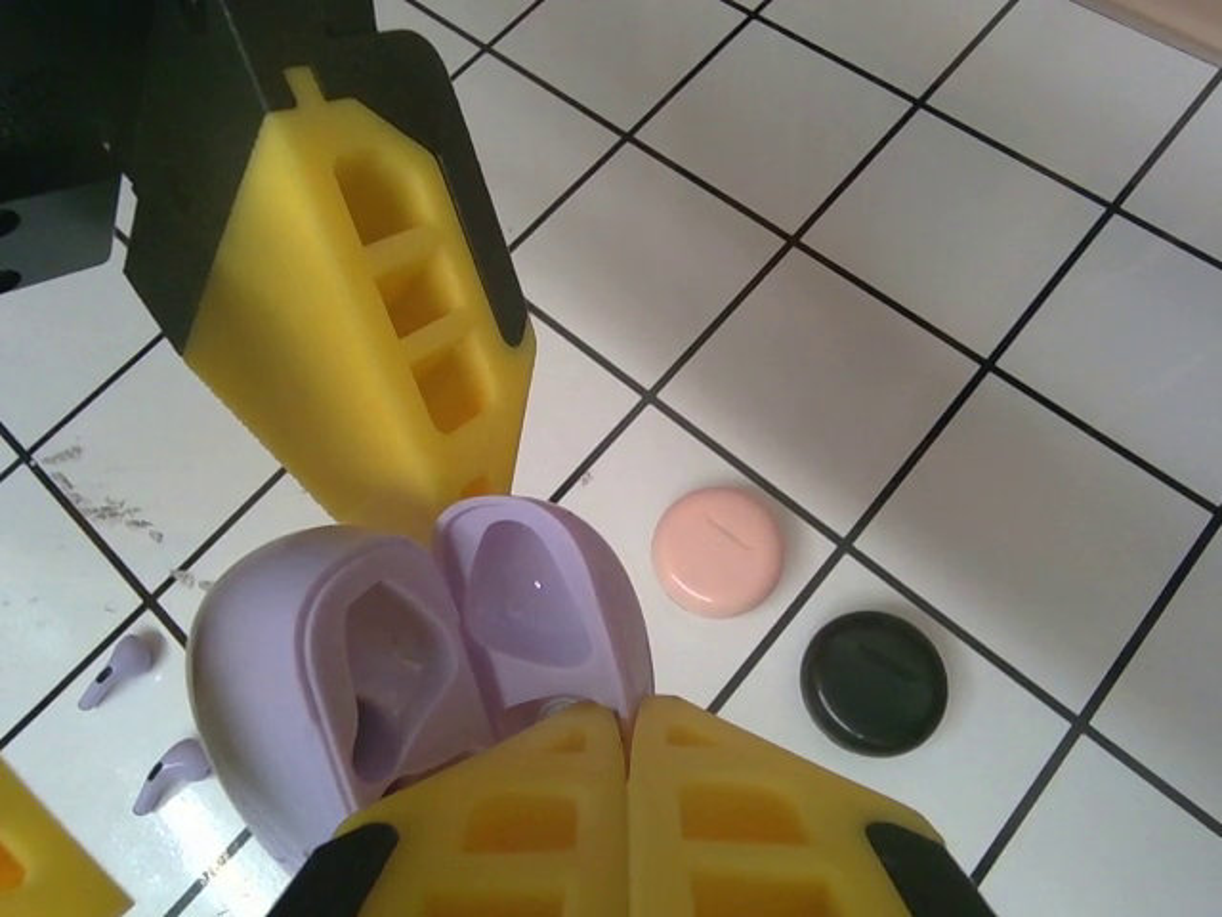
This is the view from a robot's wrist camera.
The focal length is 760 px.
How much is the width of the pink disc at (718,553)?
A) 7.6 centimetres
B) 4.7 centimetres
B
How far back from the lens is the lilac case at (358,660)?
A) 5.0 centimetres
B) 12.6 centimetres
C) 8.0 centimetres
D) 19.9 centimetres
C
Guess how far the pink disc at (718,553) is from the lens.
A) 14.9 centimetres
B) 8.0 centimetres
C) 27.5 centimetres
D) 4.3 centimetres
C
